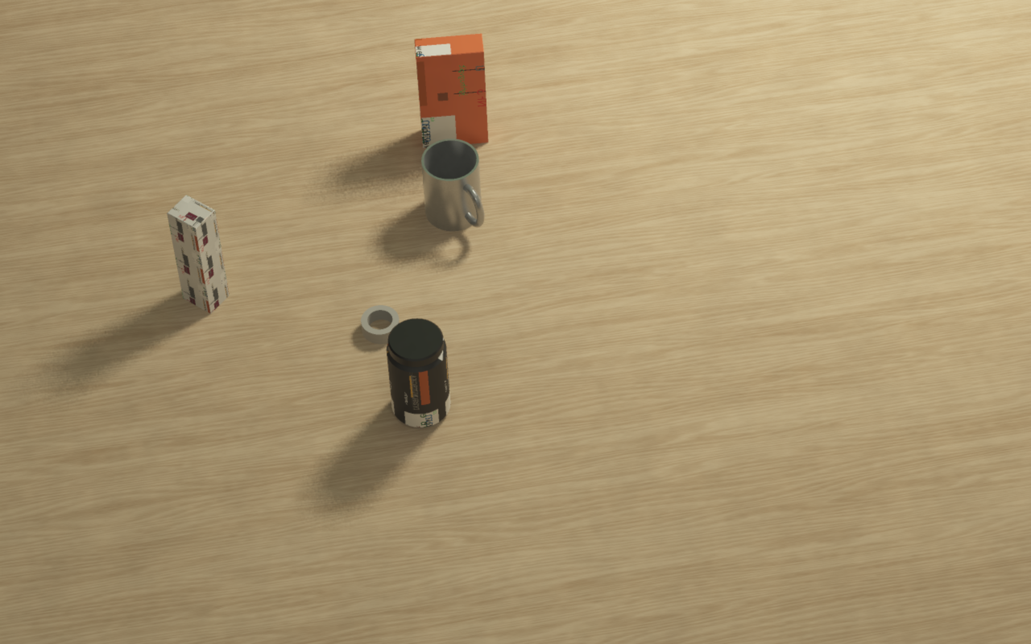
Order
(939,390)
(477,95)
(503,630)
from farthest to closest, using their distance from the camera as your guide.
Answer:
(477,95) > (939,390) > (503,630)

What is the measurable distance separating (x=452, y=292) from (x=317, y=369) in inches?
8.12

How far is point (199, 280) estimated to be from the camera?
11.130ft

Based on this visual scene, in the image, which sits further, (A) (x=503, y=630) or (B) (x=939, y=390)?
(B) (x=939, y=390)

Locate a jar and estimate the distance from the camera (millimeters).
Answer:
[418, 373], 3221 millimeters

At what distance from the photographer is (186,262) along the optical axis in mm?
3381

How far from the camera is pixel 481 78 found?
11.539ft

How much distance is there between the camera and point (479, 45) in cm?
348.8

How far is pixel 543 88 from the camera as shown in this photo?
3674 mm

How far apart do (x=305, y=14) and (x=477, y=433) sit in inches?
30.75

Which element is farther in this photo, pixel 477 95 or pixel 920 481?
pixel 477 95

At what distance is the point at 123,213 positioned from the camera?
3.549 meters

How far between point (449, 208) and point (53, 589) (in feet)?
2.363

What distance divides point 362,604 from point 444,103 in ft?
2.429

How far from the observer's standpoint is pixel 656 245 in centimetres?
348.9

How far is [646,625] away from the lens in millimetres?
3118

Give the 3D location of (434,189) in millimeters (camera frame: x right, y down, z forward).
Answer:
(-104, -170, 3460)

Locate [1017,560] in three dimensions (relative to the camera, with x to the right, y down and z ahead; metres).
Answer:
(0.590, 0.280, 3.162)
